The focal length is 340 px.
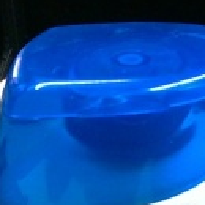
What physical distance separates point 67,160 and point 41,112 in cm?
1.0

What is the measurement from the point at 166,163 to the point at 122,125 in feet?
0.04

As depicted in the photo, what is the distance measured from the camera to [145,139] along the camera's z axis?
0.208ft

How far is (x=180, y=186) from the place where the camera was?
6.9 centimetres

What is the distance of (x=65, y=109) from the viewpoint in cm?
6.1

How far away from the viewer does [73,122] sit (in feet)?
0.20

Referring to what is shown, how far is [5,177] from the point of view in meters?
0.07

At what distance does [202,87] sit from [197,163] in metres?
0.01

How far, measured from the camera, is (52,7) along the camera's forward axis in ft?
3.70

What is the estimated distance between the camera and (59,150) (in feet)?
0.21

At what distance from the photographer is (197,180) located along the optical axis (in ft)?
0.23

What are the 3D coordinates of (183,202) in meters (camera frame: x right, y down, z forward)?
(0.016, 0.020, 0.069)

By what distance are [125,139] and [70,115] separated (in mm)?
11

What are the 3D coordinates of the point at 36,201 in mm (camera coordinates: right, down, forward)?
(-13, 20, 67)

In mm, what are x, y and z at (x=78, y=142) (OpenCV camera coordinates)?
(-5, 7, 63)

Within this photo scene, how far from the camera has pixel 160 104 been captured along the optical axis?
0.06m
